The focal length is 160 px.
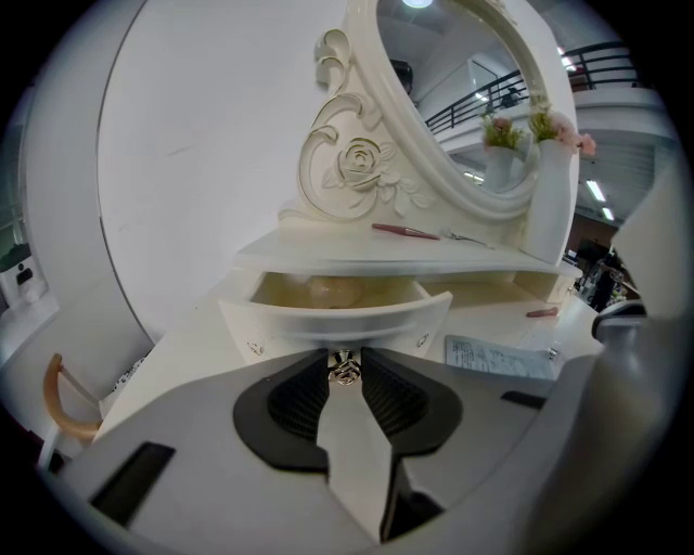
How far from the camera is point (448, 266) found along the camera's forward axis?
0.138 metres

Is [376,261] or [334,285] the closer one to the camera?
[376,261]

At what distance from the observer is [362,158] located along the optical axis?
0.610 ft

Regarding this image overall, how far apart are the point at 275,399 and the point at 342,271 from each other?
3.54 inches

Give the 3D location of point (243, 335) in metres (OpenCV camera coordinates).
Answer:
(-0.077, 0.046, 0.106)

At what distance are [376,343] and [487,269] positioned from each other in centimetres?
15.9

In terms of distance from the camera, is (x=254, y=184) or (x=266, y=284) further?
(x=254, y=184)

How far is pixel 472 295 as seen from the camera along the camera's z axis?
0.847 ft

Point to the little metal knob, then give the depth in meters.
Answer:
(346, 368), 0.103 meters

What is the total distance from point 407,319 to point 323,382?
2.74 inches

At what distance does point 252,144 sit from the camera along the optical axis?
0.586 feet

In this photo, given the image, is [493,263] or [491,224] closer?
[493,263]

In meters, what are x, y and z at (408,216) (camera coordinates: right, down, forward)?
(0.097, -0.093, 0.241)

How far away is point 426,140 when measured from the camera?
17.8 cm

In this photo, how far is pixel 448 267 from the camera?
13.9 centimetres

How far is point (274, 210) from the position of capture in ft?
0.726

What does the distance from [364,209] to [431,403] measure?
0.231 meters

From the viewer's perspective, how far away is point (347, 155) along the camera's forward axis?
18.6 centimetres
